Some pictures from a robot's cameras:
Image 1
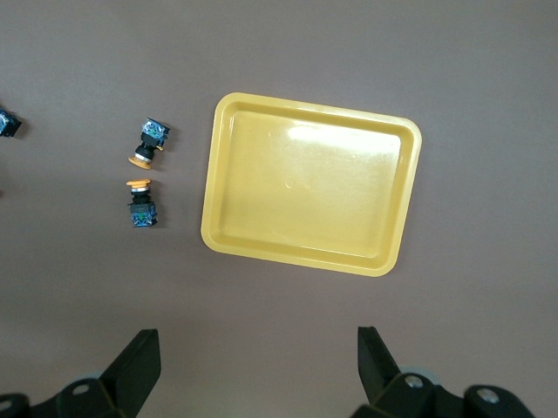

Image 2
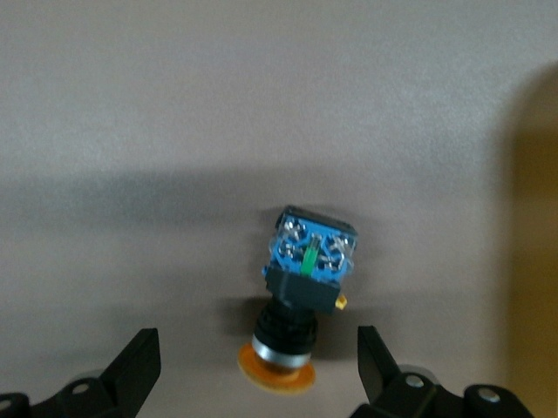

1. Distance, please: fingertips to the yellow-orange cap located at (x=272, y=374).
about 2.0 centimetres
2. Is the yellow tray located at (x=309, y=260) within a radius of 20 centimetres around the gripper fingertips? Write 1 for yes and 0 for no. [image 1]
0
